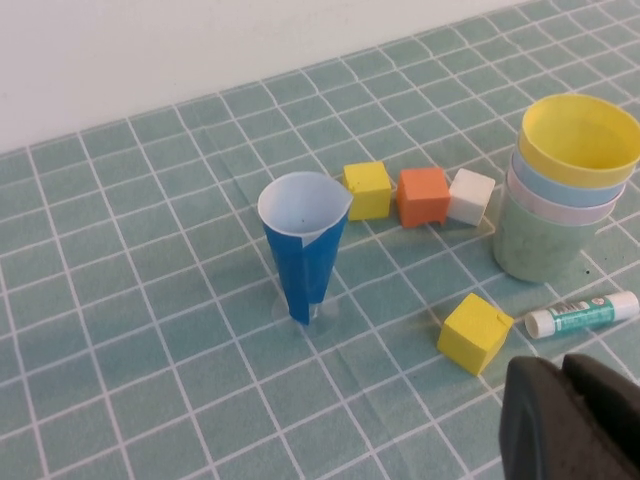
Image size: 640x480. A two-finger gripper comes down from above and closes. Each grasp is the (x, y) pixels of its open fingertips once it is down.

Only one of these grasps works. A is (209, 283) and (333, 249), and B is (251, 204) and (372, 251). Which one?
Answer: B

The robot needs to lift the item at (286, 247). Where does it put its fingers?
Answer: [[243, 234], [367, 233]]

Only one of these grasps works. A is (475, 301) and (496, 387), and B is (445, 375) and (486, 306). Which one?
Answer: B

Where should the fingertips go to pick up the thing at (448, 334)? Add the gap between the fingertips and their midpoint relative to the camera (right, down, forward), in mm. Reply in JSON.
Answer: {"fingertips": [[437, 319], [507, 365]], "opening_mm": 58, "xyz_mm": [108, 68, 438]}

